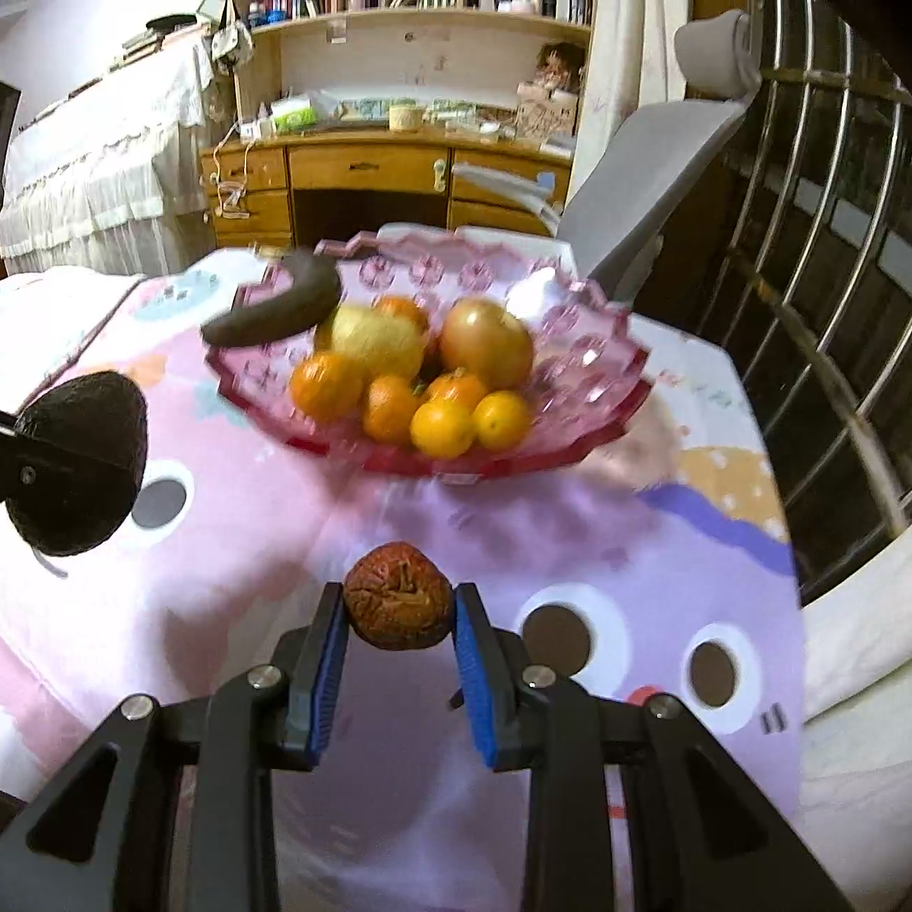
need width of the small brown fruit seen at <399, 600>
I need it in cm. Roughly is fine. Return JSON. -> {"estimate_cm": 3}
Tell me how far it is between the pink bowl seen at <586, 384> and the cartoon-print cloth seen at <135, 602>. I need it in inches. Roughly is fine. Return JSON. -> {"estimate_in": 12}
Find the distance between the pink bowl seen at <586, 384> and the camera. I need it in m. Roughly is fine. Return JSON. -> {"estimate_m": 0.25}
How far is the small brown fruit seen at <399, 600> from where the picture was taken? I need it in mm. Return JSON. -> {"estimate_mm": 105}
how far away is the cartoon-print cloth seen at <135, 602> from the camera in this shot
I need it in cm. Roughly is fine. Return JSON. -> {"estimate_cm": 20}
